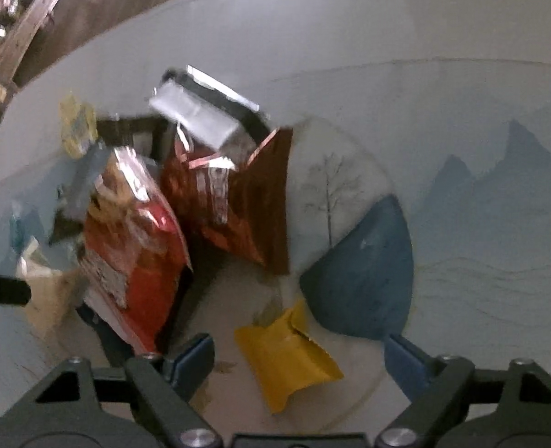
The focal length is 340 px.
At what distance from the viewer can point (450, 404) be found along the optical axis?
6.1cm

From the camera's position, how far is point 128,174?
187 millimetres

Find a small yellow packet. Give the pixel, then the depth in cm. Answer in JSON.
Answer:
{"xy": [287, 356], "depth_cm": 17.7}

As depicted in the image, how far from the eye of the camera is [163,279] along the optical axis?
178 mm

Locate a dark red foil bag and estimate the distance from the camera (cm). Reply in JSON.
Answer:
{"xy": [243, 200], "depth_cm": 19.7}

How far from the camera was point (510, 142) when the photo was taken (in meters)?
0.196

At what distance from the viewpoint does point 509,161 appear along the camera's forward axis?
19.3 centimetres

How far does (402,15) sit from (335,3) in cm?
6.4

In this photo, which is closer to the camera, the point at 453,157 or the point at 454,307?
the point at 454,307

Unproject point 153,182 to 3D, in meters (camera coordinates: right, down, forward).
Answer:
(-0.071, -0.025, 0.190)

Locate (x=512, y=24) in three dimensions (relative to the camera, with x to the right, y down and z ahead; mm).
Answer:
(214, -199, 223)

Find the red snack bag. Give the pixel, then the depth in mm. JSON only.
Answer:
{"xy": [133, 242], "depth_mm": 173}

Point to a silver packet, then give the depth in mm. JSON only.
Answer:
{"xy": [198, 111], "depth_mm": 241}

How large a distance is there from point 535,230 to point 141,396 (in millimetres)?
232

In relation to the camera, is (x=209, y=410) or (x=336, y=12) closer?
(x=209, y=410)

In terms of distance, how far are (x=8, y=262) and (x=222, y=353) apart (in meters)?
0.286

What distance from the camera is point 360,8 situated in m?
0.263

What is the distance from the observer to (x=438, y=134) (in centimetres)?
21.1

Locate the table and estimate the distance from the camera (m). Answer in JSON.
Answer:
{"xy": [353, 17], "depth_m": 0.261}

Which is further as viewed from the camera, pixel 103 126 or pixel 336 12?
pixel 336 12

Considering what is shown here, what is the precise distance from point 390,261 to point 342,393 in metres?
0.085

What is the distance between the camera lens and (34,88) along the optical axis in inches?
15.23
